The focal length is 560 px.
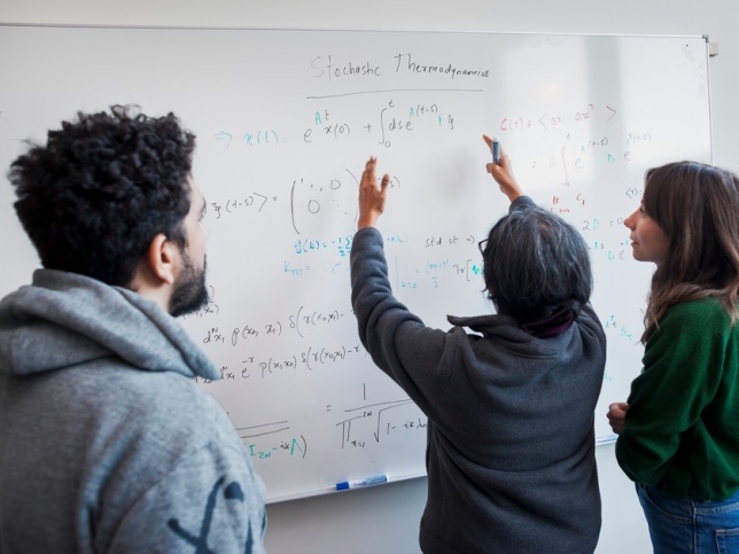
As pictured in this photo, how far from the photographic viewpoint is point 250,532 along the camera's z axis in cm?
72

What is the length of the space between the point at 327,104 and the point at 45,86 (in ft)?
2.26

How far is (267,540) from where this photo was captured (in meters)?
1.62

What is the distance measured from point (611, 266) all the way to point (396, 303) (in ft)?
3.09

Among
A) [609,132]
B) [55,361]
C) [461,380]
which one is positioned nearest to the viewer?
[55,361]

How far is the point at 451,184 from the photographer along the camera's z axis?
165 centimetres

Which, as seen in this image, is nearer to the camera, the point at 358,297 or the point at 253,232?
the point at 358,297

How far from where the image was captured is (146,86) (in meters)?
1.44

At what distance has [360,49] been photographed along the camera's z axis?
156cm

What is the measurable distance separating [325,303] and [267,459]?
18.1 inches

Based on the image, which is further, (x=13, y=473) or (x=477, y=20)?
(x=477, y=20)

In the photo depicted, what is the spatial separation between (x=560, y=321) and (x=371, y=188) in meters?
0.62

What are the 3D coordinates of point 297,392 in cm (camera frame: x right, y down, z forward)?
(-20, 32, 157)

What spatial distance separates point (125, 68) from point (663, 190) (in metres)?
1.33

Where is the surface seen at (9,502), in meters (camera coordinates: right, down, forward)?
(-0.44, 0.28, 0.70)

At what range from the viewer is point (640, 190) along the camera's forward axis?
5.93 feet

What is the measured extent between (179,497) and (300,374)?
0.92 metres

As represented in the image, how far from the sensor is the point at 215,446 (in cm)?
69

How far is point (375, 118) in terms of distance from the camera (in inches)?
62.3

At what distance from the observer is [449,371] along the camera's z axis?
3.49ft

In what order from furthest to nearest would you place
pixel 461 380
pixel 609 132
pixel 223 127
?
pixel 609 132, pixel 223 127, pixel 461 380

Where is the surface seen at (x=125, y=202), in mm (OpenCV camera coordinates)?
(-323, -99, 752)

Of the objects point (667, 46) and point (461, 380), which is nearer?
point (461, 380)
